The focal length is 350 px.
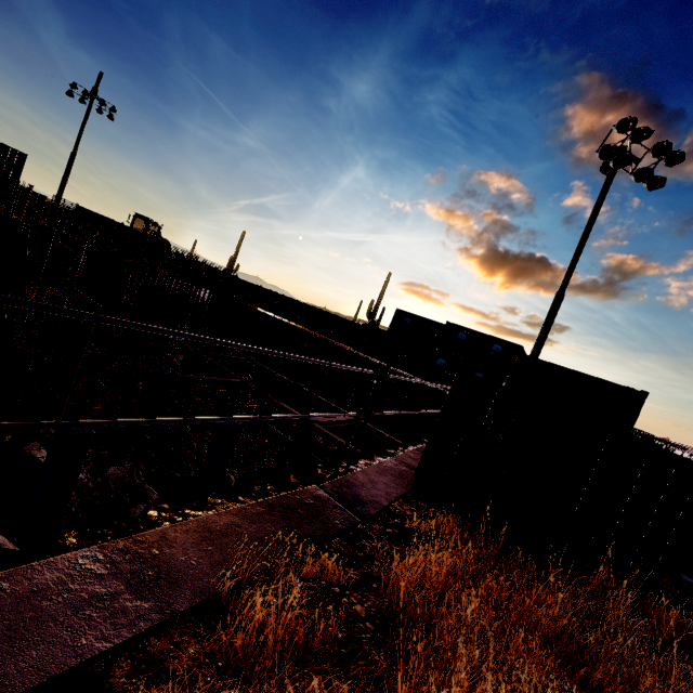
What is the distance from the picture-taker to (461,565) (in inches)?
122

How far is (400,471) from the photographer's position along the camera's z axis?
4.94 meters

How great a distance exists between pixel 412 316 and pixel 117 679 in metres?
33.0

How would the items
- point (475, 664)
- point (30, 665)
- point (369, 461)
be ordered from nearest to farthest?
point (30, 665)
point (475, 664)
point (369, 461)

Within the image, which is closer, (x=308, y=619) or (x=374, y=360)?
(x=308, y=619)

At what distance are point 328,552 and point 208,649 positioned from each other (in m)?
1.19

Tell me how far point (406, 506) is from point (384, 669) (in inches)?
89.6

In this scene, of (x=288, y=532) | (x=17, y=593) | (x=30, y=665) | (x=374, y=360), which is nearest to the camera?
(x=30, y=665)

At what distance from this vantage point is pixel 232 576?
6.78 feet

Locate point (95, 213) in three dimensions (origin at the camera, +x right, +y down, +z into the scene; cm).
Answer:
(-2003, -1060, 2769)

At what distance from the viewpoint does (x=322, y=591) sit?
7.44ft

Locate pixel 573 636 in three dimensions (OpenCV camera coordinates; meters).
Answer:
(1.61, 2.06, 2.47)

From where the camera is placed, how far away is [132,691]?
1383 mm

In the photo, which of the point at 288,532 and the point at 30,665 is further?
the point at 288,532

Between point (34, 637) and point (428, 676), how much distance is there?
1833mm

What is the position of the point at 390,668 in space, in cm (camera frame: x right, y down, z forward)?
(22, 162, 174)

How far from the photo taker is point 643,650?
9.02ft

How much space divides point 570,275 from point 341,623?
14239 mm

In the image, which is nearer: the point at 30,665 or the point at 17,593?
the point at 30,665

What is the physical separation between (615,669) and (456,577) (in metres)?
1.09

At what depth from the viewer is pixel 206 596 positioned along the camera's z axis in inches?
73.9

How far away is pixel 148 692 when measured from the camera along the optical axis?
4.37 feet

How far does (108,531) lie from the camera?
83.3 inches
